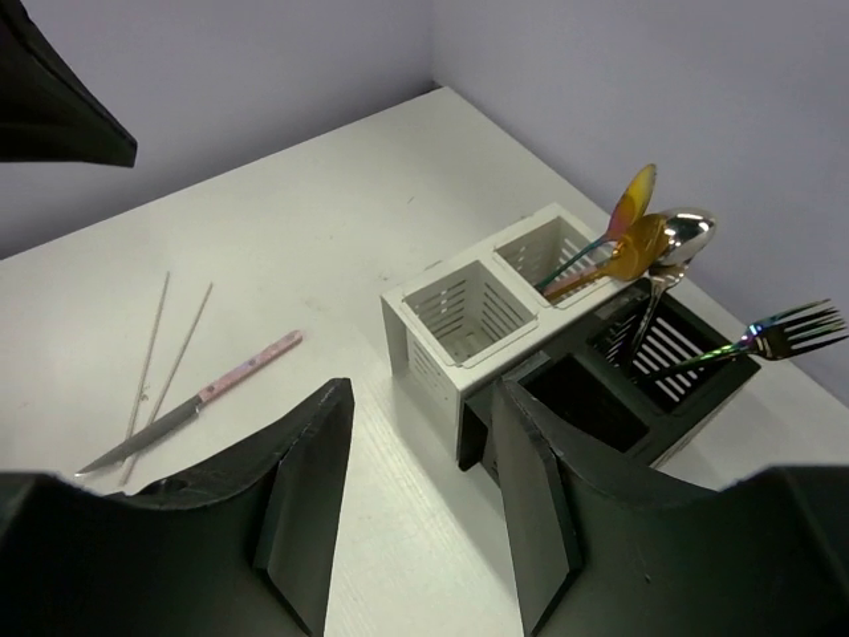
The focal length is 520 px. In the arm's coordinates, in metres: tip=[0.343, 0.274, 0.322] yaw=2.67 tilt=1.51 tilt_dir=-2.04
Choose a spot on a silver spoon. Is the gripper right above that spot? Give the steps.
Silver spoon: pixel (682, 238)
Spot straight below the gripper: (424, 596)
Offset right in the picture ≈ 0.191 m
Offset up in the picture ≈ 0.209 m
Picture right, in the arm's axes = (cos(yaw), sin(yaw)) = (cos(2.67), sin(2.67)) = (-0.891, 0.454)
Picture up, in the arm's axes = (-sin(yaw), cos(yaw)) = (-0.454, -0.891)
Move = offset right × picture right + offset up × picture up = 0.191 × (-0.891, 0.454) + 0.209 × (-0.454, -0.891) = (-0.265, -0.100) m
New position = tip + move = (0.343, 0.274) + (-0.265, -0.100) = (0.078, 0.174) m
Distance to move = √((-0.265)² + (-0.100)²) = 0.283 m
Lined up (within 0.02 m)? 0.283 ≥ 0.02, so no
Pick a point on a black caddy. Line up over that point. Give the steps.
Black caddy: pixel (584, 398)
Spot straight below the gripper: (424, 596)
Offset right in the picture ≈ 0.120 m
Offset up in the picture ≈ 0.117 m
Picture right, in the arm's axes = (cos(yaw), sin(yaw)) = (cos(2.67), sin(2.67)) = (-0.891, 0.454)
Picture up, in the arm's axes = (-sin(yaw), cos(yaw)) = (-0.454, -0.891)
Move = offset right × picture right + offset up × picture up = 0.120 × (-0.891, 0.454) + 0.117 × (-0.454, -0.891) = (-0.160, -0.050) m
New position = tip + move = (0.343, 0.274) + (-0.160, -0.050) = (0.183, 0.224) m
Distance to move = √((-0.160)² + (-0.050)²) = 0.168 m
Lined up to begin with (within 0.02 m)? 0.168 ≥ 0.02, so no
